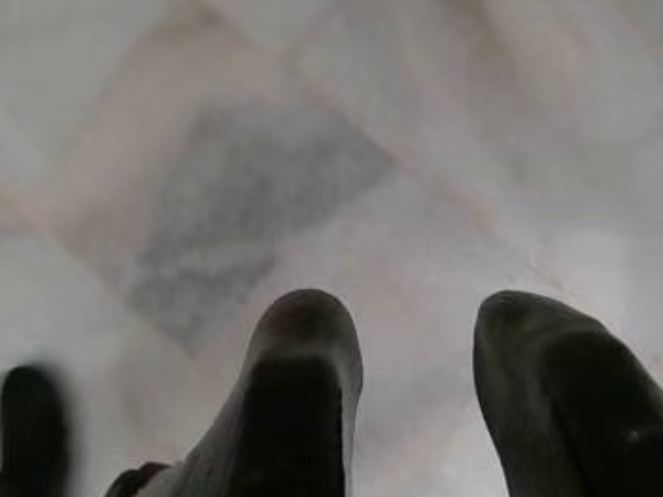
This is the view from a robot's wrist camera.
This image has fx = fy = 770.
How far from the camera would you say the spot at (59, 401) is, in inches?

26.9 inches

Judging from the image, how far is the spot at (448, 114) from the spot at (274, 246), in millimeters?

191 millimeters

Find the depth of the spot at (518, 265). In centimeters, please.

64.6 centimeters

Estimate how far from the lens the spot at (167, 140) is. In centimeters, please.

70.3 centimeters

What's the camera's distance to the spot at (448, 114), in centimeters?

66.8 centimeters

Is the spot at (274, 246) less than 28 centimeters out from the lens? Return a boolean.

False

